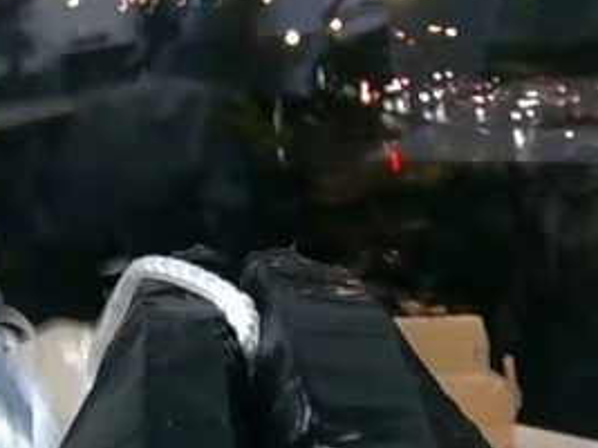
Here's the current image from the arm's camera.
1. Compute the depth of the point at (234, 321) in camera coordinates. Report lengths in centimetres. Number only.
7.9
2. Compute the depth of the point at (334, 278) in camera coordinates. Report lengths in centimetres. Number only.
8.6
3. Compute the depth of the point at (209, 435) in camera coordinates. Report lengths in centimetres. Number only.
6.4
